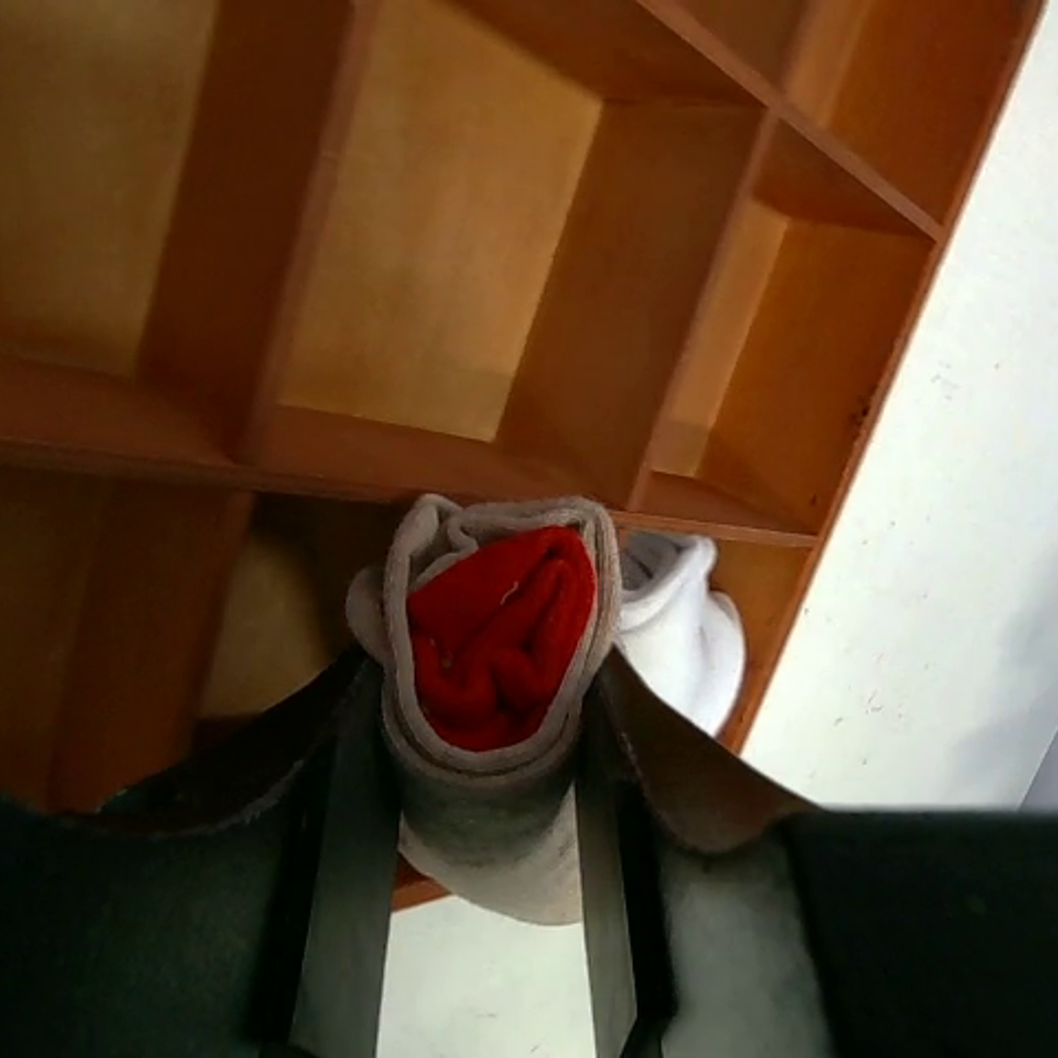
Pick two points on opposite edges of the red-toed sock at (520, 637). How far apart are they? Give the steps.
True size ≈ 2.5 cm
Edges: (414, 649), (585, 631)
Apparent size = √((585 − 414)² + (649 − 631)²) = 172 px
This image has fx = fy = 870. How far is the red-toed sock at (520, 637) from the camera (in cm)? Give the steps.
Depth = focal length × true size ÷ apparent size = 870 × 2.5 ÷ 172 = 12.6 cm
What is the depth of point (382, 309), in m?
0.173
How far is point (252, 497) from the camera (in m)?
0.123
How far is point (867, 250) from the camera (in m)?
0.230
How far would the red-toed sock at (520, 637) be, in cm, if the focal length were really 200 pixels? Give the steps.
Depth = focal length × true size ÷ apparent size = 200 × 2.5 ÷ 172 = 2.9 cm
